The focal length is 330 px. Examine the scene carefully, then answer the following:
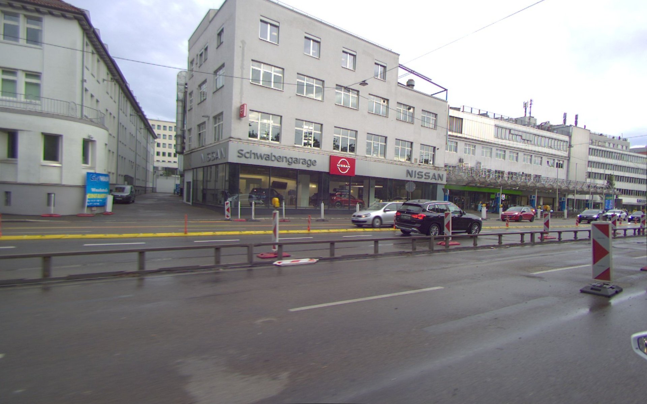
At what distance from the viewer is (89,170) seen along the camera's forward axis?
21.7 metres

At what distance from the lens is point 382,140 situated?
1576 inches

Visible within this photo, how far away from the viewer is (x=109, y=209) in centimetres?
2284

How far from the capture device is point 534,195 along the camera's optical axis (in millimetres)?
57855

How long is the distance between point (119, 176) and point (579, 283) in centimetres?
4650

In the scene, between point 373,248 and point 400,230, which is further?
point 400,230

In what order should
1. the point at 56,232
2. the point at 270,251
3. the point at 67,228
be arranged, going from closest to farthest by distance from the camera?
1. the point at 270,251
2. the point at 56,232
3. the point at 67,228

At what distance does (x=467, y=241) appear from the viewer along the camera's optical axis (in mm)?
12886

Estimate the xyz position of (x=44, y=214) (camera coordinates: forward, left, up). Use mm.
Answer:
(19481, 16522, -555)

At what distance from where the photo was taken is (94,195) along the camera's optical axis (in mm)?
21793

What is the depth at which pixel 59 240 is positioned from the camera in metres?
10.2

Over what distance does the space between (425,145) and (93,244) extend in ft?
130

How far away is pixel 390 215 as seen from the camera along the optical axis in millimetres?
14596

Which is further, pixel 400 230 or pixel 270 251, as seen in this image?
pixel 400 230

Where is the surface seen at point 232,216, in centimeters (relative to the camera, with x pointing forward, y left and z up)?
(2248, 636, -77)

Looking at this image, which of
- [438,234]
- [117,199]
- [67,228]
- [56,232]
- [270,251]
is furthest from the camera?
[117,199]

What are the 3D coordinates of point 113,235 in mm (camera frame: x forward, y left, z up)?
(11048, 7071, -993)

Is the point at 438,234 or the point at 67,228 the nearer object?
the point at 438,234

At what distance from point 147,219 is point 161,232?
913cm

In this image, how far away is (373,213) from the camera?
61.0ft

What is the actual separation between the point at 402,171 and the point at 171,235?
29288mm

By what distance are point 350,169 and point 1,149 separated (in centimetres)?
2490

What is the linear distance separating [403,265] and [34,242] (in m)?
10.6
